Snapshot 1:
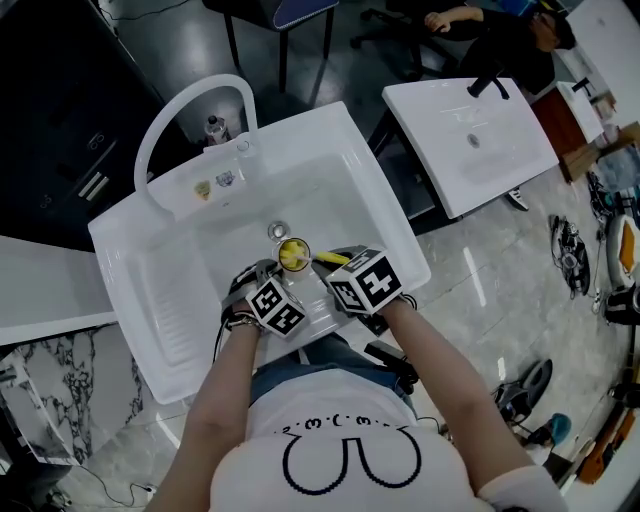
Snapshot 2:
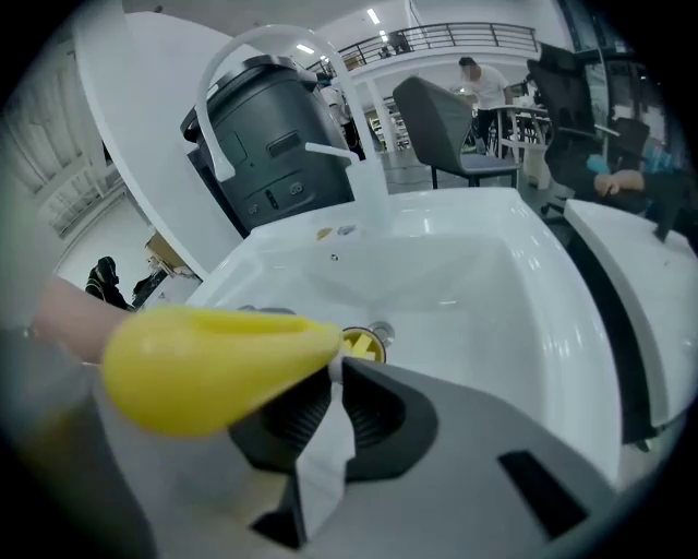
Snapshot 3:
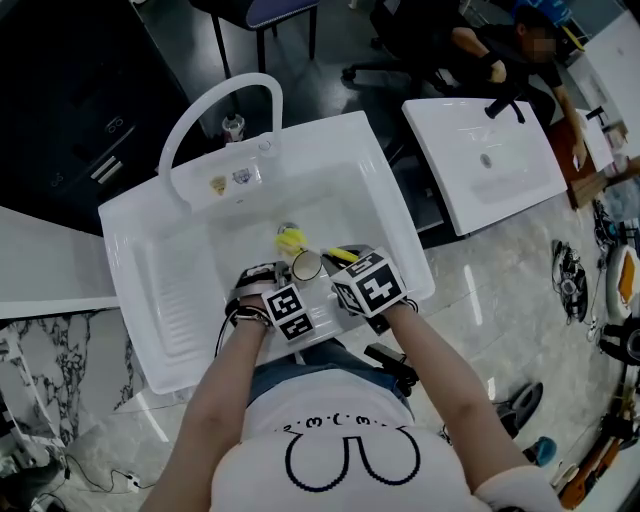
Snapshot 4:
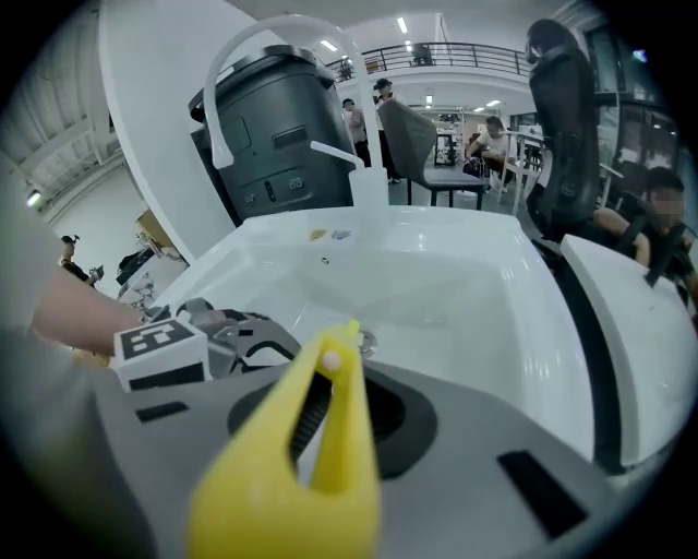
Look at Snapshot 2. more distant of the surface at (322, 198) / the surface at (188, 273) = The surface at (188, 273).
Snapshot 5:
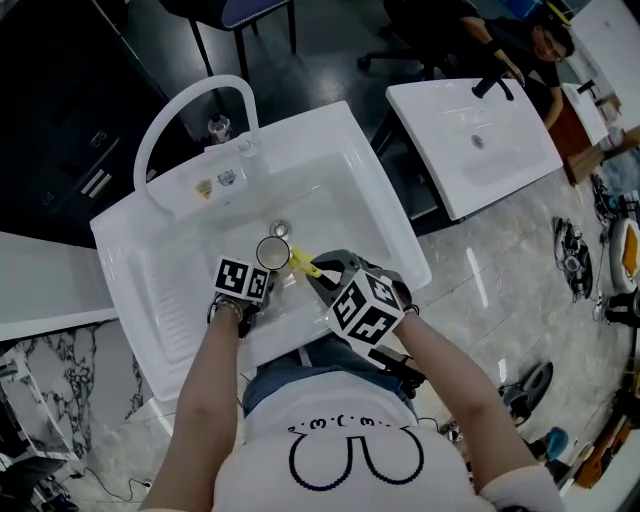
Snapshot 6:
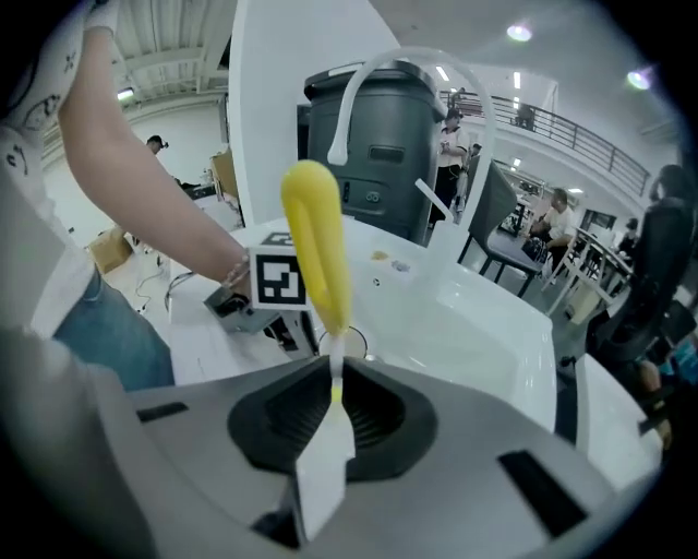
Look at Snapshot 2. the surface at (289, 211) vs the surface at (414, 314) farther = The surface at (289, 211).
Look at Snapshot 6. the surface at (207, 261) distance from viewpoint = 6.8 inches.
